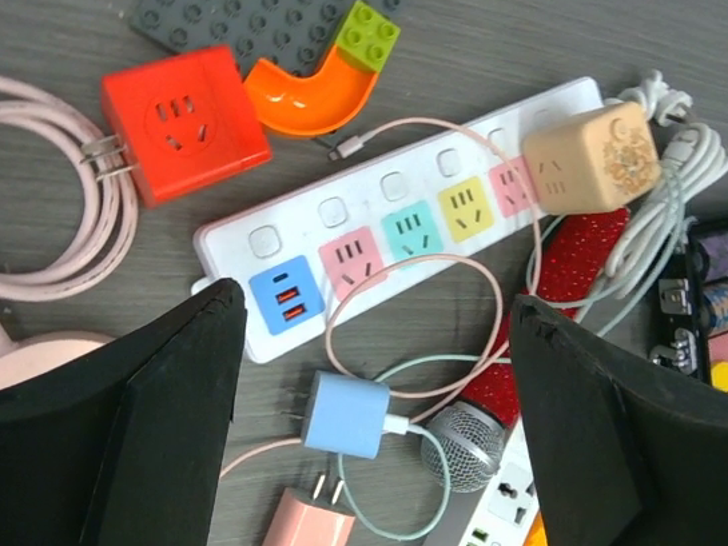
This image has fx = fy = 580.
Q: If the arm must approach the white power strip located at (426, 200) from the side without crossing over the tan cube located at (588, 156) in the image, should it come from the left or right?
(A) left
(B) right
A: A
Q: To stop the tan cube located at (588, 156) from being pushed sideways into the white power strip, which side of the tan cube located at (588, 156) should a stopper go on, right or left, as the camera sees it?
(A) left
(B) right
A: A
